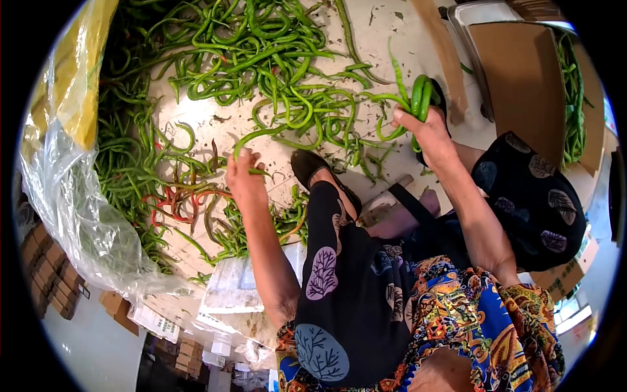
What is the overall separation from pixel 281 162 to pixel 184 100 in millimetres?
315

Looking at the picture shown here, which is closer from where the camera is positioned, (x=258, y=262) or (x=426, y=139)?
(x=426, y=139)

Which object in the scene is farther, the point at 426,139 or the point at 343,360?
the point at 426,139

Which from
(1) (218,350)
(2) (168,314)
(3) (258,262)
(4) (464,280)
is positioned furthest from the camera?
(1) (218,350)

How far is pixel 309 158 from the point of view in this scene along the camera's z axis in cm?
47.8

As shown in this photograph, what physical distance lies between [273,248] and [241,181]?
5.38 inches

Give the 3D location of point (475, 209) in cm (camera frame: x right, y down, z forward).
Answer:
(23.7, 1.8, 23.7)

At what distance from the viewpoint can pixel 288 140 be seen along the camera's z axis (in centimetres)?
46.2

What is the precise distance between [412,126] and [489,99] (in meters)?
0.335

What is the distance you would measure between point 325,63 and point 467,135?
45.3 centimetres

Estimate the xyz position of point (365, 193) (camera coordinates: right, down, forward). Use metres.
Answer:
(0.130, -0.013, 0.554)

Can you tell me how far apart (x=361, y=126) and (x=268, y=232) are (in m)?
0.324

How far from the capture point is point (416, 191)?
1.801 feet

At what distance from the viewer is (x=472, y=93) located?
0.391m

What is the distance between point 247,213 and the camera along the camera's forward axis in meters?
0.337

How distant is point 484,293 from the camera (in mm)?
163

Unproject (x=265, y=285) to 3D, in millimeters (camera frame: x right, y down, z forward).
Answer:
(-101, 165, 345)

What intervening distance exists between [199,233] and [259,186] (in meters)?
0.450

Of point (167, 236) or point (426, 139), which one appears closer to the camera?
point (426, 139)

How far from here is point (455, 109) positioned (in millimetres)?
421

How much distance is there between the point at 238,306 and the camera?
1.661 ft

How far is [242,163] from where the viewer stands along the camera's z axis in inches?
13.11

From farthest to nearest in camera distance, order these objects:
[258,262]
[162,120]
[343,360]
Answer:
[162,120], [258,262], [343,360]
